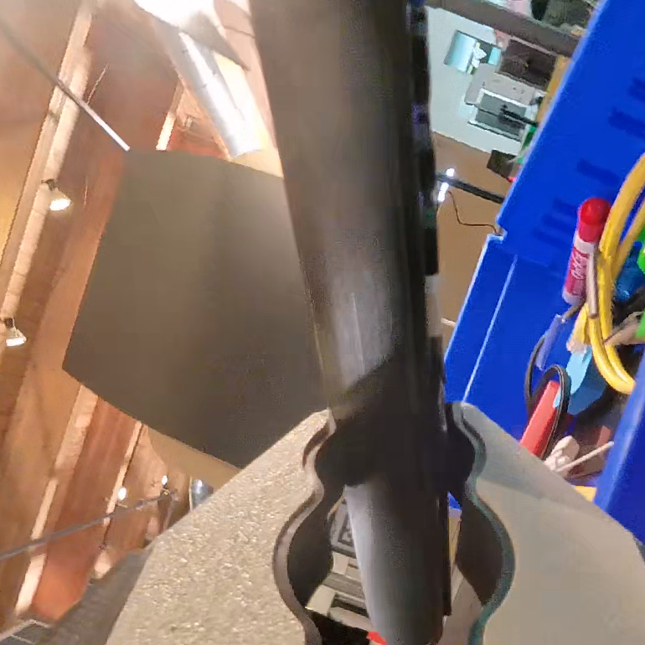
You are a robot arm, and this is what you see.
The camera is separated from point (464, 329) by 508 mm.
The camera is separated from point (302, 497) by 101 mm.
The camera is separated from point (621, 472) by 199 mm.
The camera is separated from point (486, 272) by 516 mm.
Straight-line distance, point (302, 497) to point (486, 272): 438 mm.
